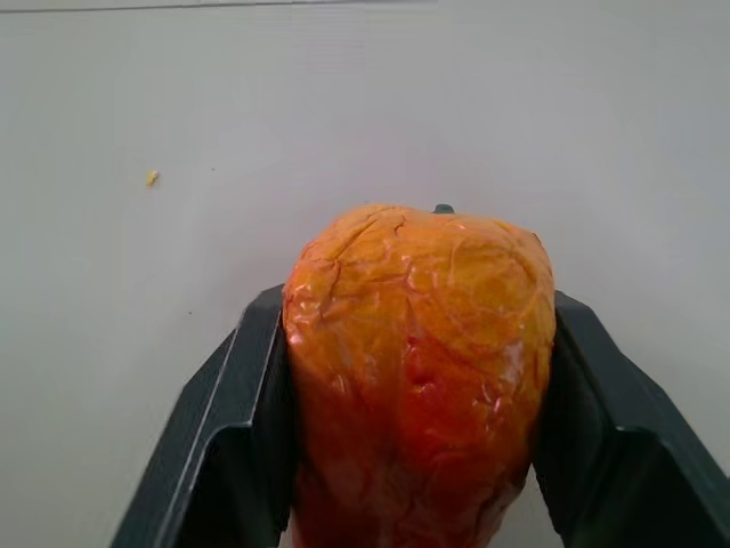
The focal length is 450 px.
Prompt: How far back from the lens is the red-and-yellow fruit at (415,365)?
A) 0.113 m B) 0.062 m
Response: B)

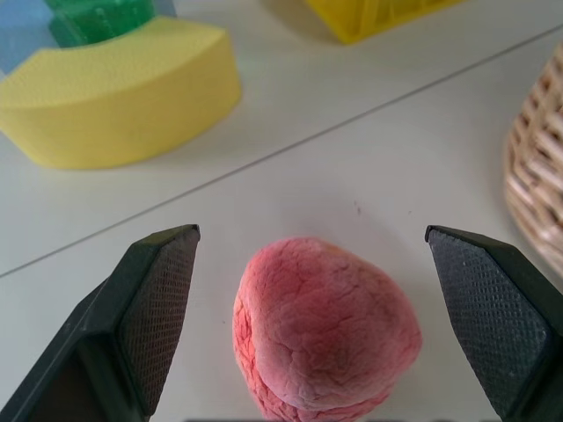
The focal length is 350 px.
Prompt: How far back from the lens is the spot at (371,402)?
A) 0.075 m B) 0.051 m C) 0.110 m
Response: C)

